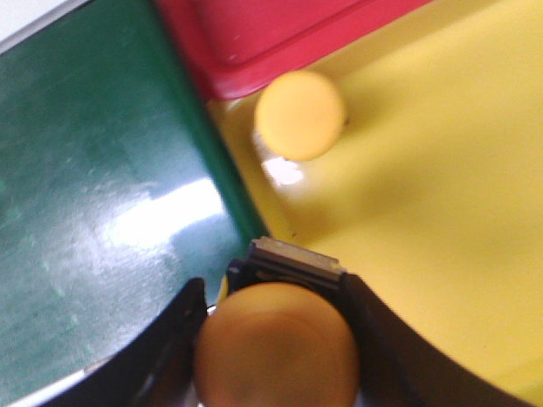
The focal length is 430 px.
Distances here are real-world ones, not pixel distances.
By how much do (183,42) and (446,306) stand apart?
0.22 m

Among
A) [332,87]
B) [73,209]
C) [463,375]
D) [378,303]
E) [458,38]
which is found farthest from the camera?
[458,38]

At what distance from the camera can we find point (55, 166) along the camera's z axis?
20.8 centimetres

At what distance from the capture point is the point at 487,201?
256 millimetres

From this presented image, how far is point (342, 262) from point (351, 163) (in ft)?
0.20

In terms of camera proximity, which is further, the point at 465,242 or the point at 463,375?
the point at 465,242

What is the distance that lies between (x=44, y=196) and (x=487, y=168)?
0.24m

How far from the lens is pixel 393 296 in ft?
0.88

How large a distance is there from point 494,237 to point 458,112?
7.7 centimetres

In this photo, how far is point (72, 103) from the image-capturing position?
20.4cm

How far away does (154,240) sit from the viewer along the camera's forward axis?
8.15 inches

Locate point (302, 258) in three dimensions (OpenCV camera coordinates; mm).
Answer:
(8, 15, 115)

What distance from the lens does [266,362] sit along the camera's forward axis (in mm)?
86

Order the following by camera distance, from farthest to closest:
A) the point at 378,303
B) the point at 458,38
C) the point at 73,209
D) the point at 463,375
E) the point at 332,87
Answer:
the point at 458,38 > the point at 73,209 > the point at 332,87 > the point at 378,303 > the point at 463,375

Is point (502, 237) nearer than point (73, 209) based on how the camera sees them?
No

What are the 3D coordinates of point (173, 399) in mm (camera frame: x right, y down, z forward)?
(-17, 34, 76)

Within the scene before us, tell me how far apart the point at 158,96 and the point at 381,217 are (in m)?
0.15

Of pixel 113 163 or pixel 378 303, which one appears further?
pixel 113 163

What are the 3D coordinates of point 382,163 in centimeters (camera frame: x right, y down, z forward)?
(6.7, -2.4, 25.9)

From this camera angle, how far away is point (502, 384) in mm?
267

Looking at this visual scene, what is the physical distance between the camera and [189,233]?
20.5 cm

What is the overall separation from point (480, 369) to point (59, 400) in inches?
10.50

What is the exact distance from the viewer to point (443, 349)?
10.55 inches
